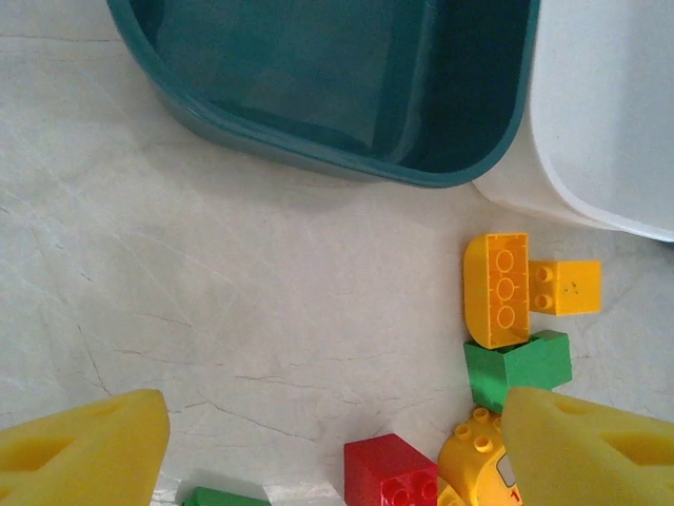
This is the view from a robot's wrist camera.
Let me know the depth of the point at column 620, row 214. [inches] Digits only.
11.0
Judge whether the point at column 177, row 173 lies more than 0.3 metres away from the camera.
Nope
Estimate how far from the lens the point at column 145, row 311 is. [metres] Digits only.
0.179
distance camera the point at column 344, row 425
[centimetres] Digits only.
21.8
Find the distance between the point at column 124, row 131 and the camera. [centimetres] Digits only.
17.5
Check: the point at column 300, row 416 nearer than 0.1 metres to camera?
Nope
